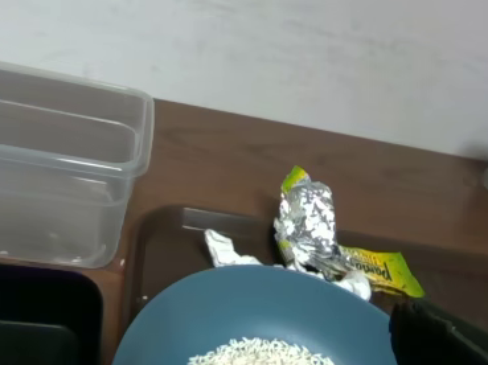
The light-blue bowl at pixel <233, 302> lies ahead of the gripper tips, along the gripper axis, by fifteen centimetres.
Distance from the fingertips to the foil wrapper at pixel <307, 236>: twenty-eight centimetres.
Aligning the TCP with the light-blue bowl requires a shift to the right.
